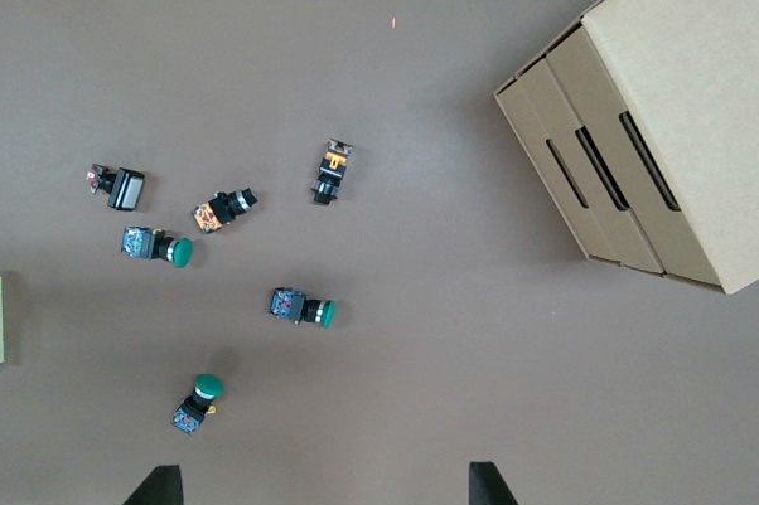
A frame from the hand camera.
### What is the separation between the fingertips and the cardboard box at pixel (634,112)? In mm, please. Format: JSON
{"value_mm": 348}

